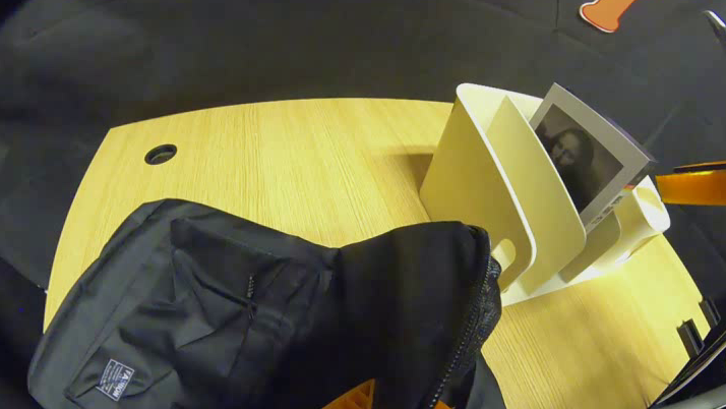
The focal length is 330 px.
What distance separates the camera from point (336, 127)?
596 millimetres

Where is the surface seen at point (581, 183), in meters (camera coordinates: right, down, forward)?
(0.261, -0.041, 0.333)

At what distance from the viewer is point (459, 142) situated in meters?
0.378

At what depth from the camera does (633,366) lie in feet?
1.054

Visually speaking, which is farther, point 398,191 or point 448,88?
point 448,88

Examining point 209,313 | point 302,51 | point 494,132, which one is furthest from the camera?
point 302,51

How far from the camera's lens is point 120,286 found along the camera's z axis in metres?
0.260

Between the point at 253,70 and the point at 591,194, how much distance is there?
1.933 feet

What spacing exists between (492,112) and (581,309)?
14.19 inches

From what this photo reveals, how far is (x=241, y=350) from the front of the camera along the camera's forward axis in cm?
24.9

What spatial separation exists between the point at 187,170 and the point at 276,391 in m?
0.396

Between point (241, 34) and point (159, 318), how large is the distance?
0.504 metres

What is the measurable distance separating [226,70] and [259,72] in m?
0.065

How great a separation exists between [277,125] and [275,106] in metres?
0.083

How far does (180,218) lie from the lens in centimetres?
33.5

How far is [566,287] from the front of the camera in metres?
0.416

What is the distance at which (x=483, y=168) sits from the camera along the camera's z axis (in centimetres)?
33.0

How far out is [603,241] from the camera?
351 millimetres

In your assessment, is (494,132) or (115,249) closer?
(115,249)

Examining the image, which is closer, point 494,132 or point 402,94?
point 494,132

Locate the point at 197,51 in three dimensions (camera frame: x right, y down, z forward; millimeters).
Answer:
(-291, -323, 466)

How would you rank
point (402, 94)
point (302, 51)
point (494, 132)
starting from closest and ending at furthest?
1. point (494, 132)
2. point (302, 51)
3. point (402, 94)

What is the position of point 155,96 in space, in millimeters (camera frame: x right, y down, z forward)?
(-403, -262, 514)
